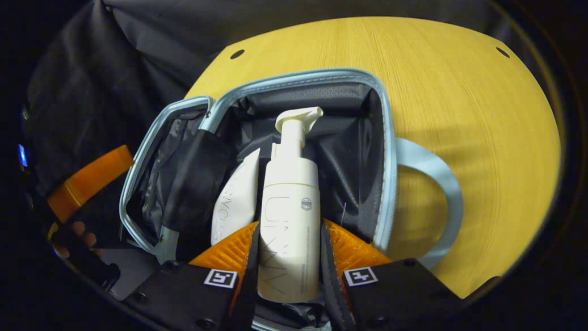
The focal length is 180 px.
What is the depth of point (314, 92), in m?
0.21
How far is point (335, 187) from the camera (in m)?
0.18
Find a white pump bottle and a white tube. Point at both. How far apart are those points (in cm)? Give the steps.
White pump bottle: at (290, 213), depth ≈ 11.6 cm
White tube: at (236, 204), depth ≈ 18.4 cm
Gap in the image plane ≈ 6.2 cm
Depth gap = 18.4 - 11.6 = 6.8 cm
Total distance = √(gap in the image plane² + depth gap²) = √(6.2² + 6.8²) = 9.2 cm
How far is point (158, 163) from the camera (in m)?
0.29
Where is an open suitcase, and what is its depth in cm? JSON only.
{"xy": [381, 128], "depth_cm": 13.7}
